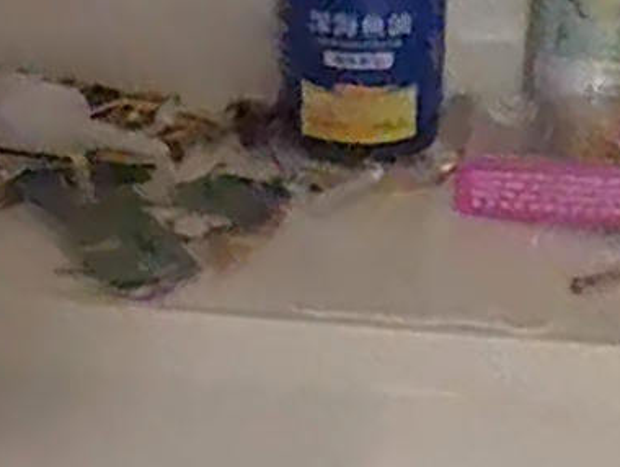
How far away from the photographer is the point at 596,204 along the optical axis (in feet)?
1.10

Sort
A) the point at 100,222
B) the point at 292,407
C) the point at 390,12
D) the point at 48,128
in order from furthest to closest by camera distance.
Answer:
1. the point at 292,407
2. the point at 48,128
3. the point at 390,12
4. the point at 100,222

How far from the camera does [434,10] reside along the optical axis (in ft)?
1.20

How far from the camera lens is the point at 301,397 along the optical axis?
1.853 ft

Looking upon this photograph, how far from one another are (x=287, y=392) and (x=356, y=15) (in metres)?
0.26

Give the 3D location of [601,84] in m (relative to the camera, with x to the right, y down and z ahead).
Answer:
(0.106, -0.054, 0.388)

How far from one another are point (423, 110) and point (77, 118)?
0.13 m

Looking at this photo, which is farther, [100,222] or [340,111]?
[340,111]

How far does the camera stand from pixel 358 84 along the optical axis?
0.37 m

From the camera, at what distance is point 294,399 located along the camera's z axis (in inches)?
22.22

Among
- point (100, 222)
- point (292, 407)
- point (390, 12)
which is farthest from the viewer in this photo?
point (292, 407)

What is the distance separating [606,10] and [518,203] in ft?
0.30

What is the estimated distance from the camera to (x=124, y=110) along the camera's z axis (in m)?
0.42

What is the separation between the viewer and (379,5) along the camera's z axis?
1.164 ft

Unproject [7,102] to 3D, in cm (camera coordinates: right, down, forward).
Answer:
(-10.7, -4.6, 37.7)

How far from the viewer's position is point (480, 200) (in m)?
0.34

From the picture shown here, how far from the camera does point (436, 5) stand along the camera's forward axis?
36.5 cm

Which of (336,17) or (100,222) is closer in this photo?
(100,222)

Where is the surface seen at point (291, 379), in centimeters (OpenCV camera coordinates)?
(-1.0, 7.5, 55.7)

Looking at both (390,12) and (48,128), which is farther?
(48,128)
